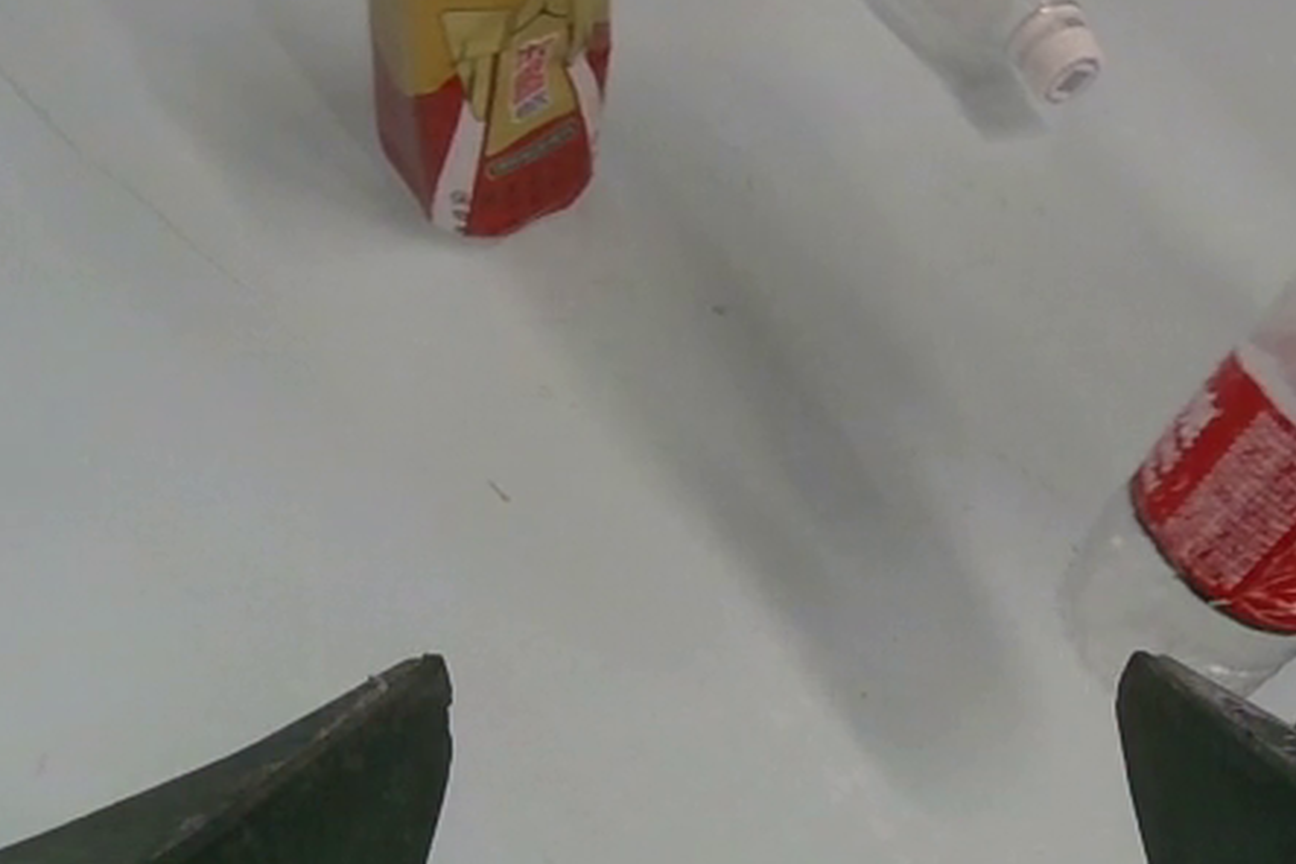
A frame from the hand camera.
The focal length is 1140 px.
Operator: how wide would u say the white cap is
I need it in mm. No need to be exact.
Robot: 29 mm.
Operator: Estimate how far from the lens the white cap is. I need it in mm. No need to be exact.
Robot: 434 mm.
